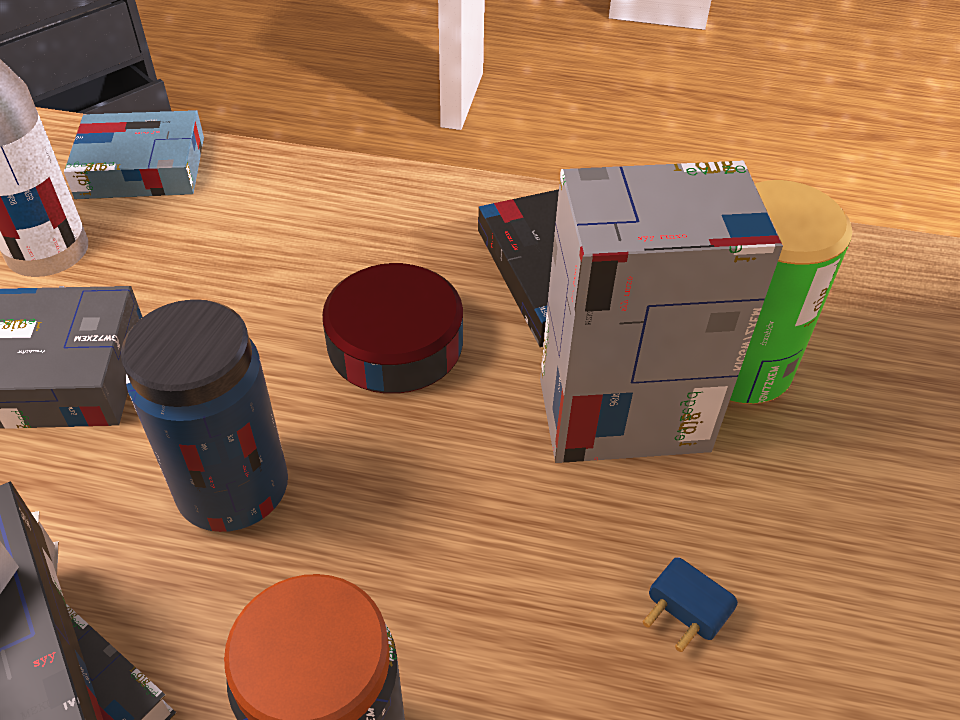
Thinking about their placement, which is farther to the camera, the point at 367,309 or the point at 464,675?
the point at 367,309

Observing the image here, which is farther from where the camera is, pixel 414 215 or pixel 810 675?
pixel 414 215

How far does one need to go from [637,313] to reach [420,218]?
0.268 metres

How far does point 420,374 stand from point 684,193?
0.192 meters

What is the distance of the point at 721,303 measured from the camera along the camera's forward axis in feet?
1.444

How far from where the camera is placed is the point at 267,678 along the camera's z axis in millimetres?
323

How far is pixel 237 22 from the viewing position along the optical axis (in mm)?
2416

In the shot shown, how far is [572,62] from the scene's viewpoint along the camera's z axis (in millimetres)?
2313

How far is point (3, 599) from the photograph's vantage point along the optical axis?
0.369 meters

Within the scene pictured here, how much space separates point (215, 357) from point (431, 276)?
19.1 centimetres

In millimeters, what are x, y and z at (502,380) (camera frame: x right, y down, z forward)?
(14, 13, 568)

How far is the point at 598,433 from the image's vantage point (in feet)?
1.672

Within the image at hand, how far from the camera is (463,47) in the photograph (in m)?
1.979

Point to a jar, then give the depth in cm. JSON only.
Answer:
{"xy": [206, 413], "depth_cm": 41.9}

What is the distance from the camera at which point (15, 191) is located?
22.47 inches

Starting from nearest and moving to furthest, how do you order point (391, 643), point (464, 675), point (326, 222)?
point (391, 643), point (464, 675), point (326, 222)

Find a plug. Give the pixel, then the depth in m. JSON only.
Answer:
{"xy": [690, 601], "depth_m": 0.457}

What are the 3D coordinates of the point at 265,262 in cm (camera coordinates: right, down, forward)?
(-14.6, -6.7, 63.5)

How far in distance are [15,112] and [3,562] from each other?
29.8 cm
